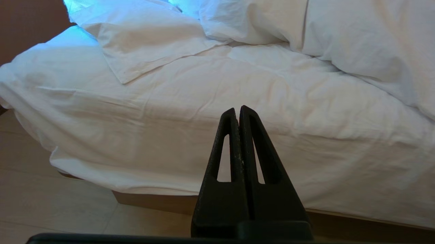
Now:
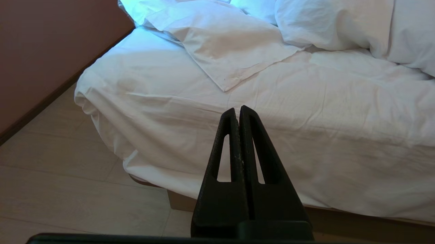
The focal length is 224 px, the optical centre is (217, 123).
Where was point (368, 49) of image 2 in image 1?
[288, 43]
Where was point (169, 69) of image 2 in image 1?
[78, 63]
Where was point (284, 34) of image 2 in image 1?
[205, 29]
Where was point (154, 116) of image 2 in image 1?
[62, 109]
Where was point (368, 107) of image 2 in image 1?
[259, 98]
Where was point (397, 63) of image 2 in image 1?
[311, 56]
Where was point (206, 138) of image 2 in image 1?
[112, 130]
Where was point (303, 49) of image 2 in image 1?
[224, 43]
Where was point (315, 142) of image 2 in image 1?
[209, 133]
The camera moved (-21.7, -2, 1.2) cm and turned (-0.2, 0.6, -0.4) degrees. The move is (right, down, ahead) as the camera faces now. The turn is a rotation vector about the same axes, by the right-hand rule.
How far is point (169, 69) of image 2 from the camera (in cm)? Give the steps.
Same point in image 1: (78, 63)
Lens distortion: small
Corrected for the turn = (78, 63) rotated by (0.2, -0.6, 0.4) degrees = (75, 61)
Shift in x = 75 − 169 = -94 px
Pixels from centre = 75 − 217 = -142 px
Depth = (focal length × move right − pixels from centre × move ahead) / shift = (224 × (-21.7) − (-142) × 1.2) / (-94) = (-4860.8 − (-170.4)) / (-94) = -4690.4 / (-94) = 49.9 cm
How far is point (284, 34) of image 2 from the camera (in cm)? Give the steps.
Same point in image 1: (205, 29)
Lens distortion: small
Corrected for the turn = (205, 29) rotated by (0.2, -0.6, 0.4) degrees = (203, 28)
Shift in x = 203 − 284 = -81 px
Pixels from centre = 203 − 217 = -14 px
Depth = (focal length × move right − pixels from centre × move ahead) / shift = (224 × (-21.7) − (-14) × 1.2) / (-81) = (-4860.8 − (-16.8)) / (-81) = -4844 / (-81) = 59.8 cm
